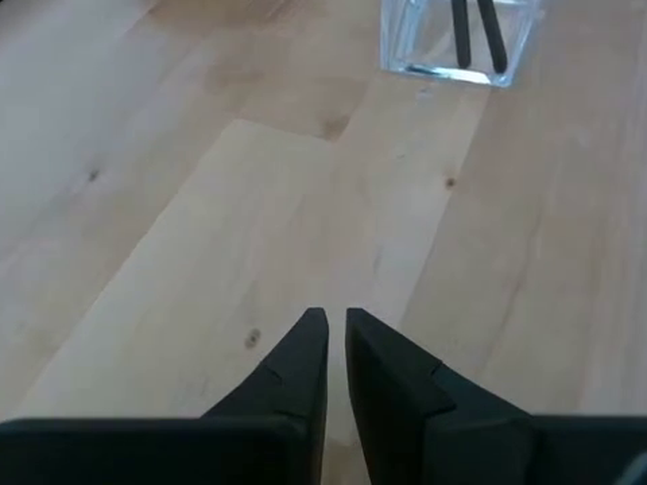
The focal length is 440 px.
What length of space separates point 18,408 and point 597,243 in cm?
18.9

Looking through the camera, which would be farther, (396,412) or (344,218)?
(344,218)

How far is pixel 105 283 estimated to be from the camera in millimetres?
149

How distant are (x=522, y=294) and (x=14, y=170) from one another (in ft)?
0.685

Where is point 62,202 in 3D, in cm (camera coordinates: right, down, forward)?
(-10.7, -1.6, 17.1)

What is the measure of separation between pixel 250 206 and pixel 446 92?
0.097m

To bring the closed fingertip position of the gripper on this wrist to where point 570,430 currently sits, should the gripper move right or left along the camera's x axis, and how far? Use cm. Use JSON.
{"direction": "right", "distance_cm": 1.8}

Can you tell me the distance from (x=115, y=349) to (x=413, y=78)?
16.1 cm

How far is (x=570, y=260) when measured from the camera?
0.142m

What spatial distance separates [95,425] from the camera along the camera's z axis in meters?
0.033

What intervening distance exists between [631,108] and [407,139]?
8.5 cm

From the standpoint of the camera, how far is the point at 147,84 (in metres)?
0.208

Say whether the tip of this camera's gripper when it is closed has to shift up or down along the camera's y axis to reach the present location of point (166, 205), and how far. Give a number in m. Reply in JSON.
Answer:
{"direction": "up", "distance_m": 0.034}

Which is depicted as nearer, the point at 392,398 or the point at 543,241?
the point at 392,398

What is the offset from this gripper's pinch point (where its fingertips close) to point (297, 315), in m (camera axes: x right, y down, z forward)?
(-0.010, 0.003, 0.028)

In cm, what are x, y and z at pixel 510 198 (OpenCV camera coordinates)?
(6.4, -1.5, 15.7)

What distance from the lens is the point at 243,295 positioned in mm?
143

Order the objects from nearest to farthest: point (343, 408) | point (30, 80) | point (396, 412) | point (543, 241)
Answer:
1. point (396, 412)
2. point (343, 408)
3. point (543, 241)
4. point (30, 80)

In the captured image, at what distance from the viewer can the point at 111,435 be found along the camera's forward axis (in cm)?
3.3

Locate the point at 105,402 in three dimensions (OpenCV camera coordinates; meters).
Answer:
(-0.066, 0.048, 0.126)

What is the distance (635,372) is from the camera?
0.402 ft

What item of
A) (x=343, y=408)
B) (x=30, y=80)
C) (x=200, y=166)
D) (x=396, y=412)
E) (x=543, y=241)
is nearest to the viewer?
(x=396, y=412)

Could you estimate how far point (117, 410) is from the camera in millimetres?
124

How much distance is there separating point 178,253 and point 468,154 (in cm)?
11.4

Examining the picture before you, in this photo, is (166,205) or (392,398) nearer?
(392,398)

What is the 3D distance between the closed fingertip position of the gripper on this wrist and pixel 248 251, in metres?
0.053

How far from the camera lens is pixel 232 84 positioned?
0.203 metres
